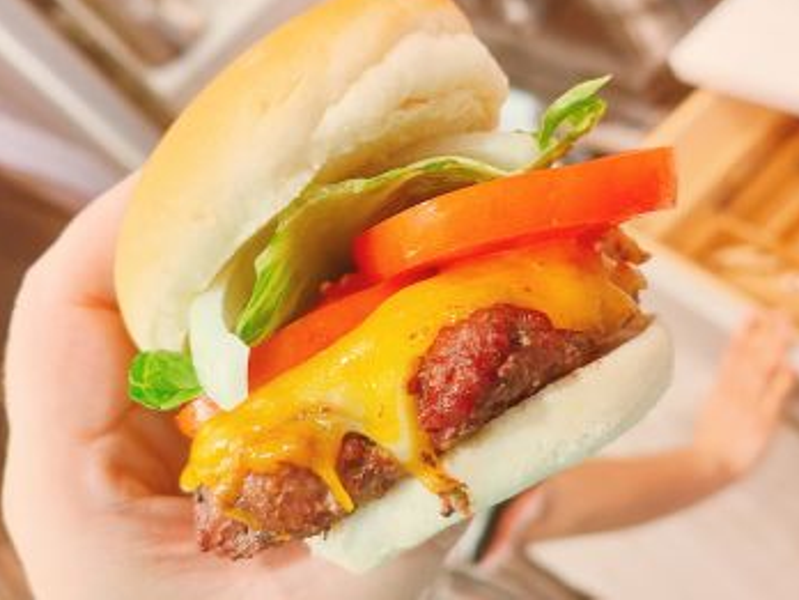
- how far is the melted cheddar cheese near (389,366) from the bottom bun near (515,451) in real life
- 2.9 centimeters.
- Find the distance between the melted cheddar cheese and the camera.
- 29.9 centimeters.
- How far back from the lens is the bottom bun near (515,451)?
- 30.2 centimeters.
